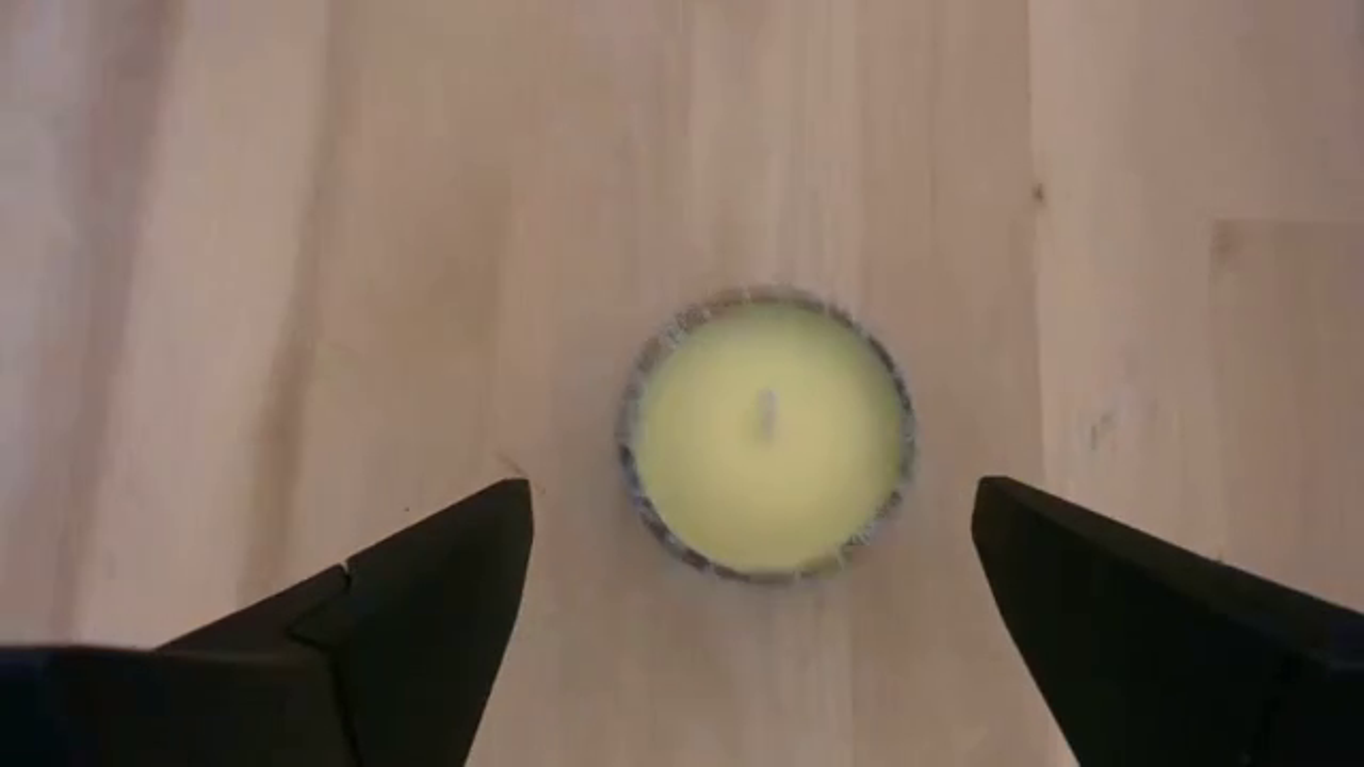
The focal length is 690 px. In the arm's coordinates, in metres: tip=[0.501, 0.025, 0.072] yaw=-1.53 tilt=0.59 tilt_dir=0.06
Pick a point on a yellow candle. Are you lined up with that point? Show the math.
Yellow candle: at (770, 433)
Going straight down, the gripper lands at: (739, 516)
Error right in the picture ≈ 0.007 m
Error up in the picture ≈ 0.017 m
Picture right, in the arm's axes = (cos(yaw), sin(yaw)) = (cos(-1.53), sin(-1.53)) = (0.041, -0.999)
Picture up, in the arm's axes = (-sin(yaw), cos(yaw)) = (0.999, 0.041)
Move = error right × picture right + error up × picture up = 0.007 × (0.041, -0.999) + 0.017 × (0.999, 0.041) = (0.017, -0.006) m
New position = tip + move = (0.501, 0.025) + (0.017, -0.006) = (0.518, 0.019) m
Length of the move = √(0.017² + (-0.006)²) = 0.018 m
Lined up (within 0.02 m)? 0.018 < 0.02, so yes
